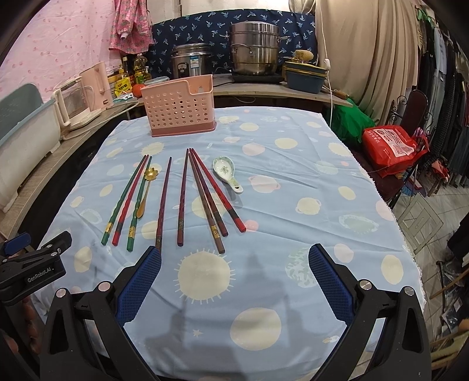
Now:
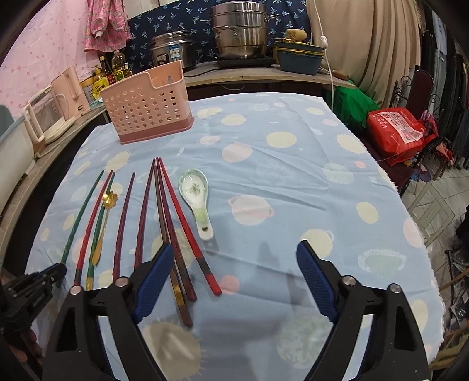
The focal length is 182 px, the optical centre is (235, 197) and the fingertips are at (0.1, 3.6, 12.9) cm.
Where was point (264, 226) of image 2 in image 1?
[274, 194]
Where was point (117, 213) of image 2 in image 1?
[158, 183]
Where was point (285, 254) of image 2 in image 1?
[288, 210]
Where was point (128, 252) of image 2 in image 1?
[171, 208]
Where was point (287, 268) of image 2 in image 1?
[290, 218]
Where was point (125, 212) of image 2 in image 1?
[166, 182]
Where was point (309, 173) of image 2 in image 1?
[306, 166]
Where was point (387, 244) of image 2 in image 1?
[362, 214]
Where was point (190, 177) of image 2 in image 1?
[221, 161]
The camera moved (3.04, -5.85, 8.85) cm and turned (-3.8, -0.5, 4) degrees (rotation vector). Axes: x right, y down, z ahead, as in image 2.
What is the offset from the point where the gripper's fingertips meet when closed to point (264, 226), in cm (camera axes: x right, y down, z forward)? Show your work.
Match in image 1: (274, 194)
Lens distortion: small
Corrected for the turn = (274, 194) rotated by (3.8, 0.5, -4) degrees = (275, 179)
Disparity in y = 179 - 226 = -47 px
Pixels from centre = 179 - 197 = -18 px
Depth = (focal length * move down - pixels from centre * move ahead) / disparity = (182 * (-5.85) - (-18) * 8.85) / (-47) = (-1064.7 - (-159.3)) / (-47) = -905.4 / (-47) = 19.3 cm
Right of the camera = (x - centre x) * depth / focal length = (264 - 235) * 19.3 / 182 = 3.1 cm
Down from the camera = (y - centre y) * depth / focal length = (226 - 197) * 19.3 / 182 = 3.1 cm
From the fingertips = (right, down, depth) - fingertips = (3.1, 3.1, 19.3) - (0.1, 3.6, 12.9) = (3.0, -0.5, 6.4) cm
Between the fingers? no
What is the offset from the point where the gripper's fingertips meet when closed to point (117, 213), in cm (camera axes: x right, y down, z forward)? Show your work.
Match in image 1: (158, 183)
Lens distortion: too large to triangulate
Depth by eye: about 21.8 cm
Right of the camera: about -16.8 cm
Down from the camera: about 2.3 cm
From the fingertips = (right, down, depth) - fingertips = (-16.8, 2.3, 21.8) - (0.1, 3.6, 12.9) = (-16.9, -1.3, 8.9) cm
Between the fingers? no
